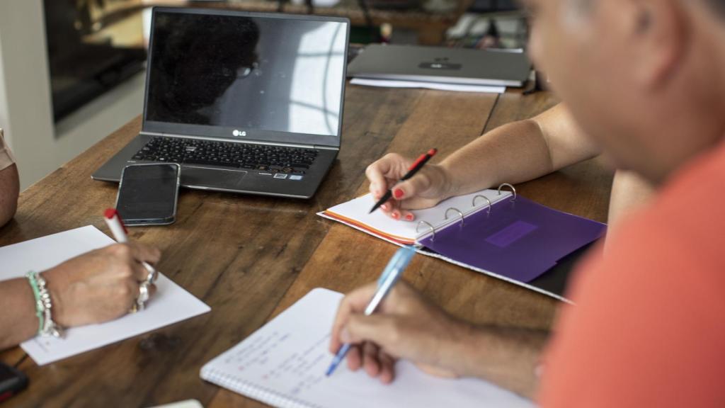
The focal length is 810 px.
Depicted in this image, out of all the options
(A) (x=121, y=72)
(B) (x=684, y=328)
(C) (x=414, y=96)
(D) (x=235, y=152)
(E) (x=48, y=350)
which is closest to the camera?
(B) (x=684, y=328)

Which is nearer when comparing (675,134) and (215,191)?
(675,134)

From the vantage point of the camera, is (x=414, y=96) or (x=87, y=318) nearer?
(x=87, y=318)

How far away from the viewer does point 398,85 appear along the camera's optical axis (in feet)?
6.49

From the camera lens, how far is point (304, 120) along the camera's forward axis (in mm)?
1515

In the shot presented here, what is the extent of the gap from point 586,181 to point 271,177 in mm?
570

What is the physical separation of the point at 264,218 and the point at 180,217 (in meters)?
0.13

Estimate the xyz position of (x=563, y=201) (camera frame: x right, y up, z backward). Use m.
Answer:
(0.34, 0.00, -1.38)

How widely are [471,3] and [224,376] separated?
11.8 feet

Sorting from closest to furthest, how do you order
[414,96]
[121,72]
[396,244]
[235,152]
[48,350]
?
[48,350], [396,244], [235,152], [414,96], [121,72]

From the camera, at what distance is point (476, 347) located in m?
0.87

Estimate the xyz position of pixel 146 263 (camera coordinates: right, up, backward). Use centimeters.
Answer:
(-28, -8, -104)

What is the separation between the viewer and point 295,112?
4.99 feet

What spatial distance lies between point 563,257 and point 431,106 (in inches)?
29.7

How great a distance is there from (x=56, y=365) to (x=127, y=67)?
3.12m

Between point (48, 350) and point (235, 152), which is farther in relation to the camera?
point (235, 152)

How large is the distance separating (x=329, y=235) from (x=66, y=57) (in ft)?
8.16

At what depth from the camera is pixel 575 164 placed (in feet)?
5.09

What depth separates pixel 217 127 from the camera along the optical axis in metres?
1.54

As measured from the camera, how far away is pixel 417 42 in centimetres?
393

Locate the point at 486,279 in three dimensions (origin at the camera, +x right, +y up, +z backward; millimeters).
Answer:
(172, -104, -1117)

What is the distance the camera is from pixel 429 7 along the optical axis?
12.7ft

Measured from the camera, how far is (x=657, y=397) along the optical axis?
0.55 m
